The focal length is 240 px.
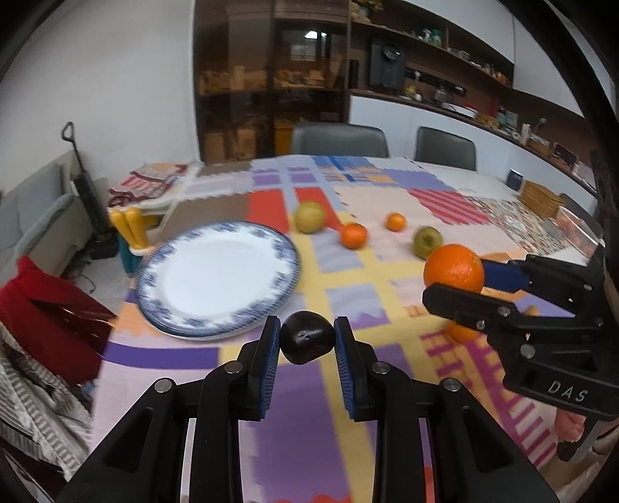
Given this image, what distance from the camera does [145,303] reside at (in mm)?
225

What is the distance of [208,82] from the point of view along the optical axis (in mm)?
970

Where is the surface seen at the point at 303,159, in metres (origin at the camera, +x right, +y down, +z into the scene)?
(-0.009, -0.323, 0.689)

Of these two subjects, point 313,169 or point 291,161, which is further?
point 291,161

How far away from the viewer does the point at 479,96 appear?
4.364 ft

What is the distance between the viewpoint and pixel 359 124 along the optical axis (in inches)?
43.58

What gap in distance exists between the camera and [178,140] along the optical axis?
130.1cm

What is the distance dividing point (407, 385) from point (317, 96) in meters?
1.517

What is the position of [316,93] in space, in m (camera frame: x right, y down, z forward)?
(0.058, -1.015, 1.156)

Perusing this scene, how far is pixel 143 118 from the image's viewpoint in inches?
43.64

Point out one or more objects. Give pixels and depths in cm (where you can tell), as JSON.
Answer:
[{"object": "green apple", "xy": [428, 241], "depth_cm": 30.6}, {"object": "yellow-green fruit", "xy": [310, 217], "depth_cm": 34.2}, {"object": "red garment", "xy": [50, 310]}, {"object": "small dark plum", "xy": [308, 337], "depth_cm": 11.5}, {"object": "blue-rimmed white plate", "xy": [217, 277], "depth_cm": 28.2}]

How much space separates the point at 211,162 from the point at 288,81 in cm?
67.2

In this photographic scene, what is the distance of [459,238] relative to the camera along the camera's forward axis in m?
0.380

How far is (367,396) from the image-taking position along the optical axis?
0.072 metres

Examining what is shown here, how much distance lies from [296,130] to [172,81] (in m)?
1.153

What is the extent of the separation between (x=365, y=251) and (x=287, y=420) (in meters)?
0.246

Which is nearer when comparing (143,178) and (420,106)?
(420,106)

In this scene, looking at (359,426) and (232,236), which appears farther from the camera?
(232,236)
